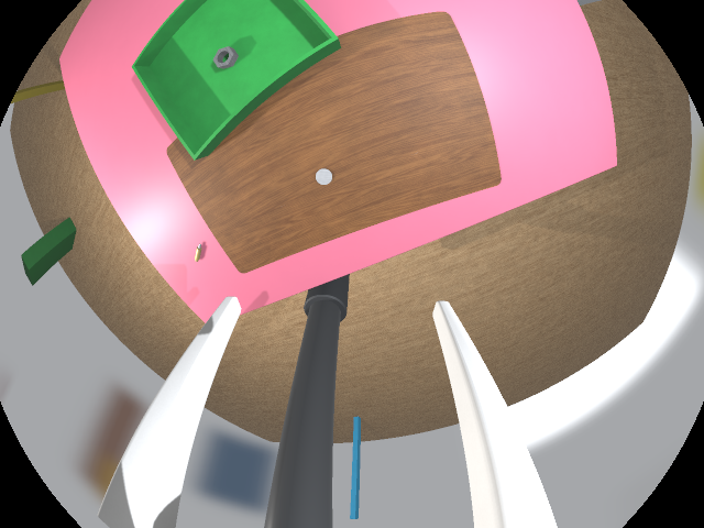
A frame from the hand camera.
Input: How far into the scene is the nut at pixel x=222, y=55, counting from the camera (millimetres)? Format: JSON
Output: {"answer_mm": 217}
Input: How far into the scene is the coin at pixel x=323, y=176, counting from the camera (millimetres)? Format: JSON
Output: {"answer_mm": 340}
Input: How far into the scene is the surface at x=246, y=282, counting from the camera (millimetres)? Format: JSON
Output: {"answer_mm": 467}
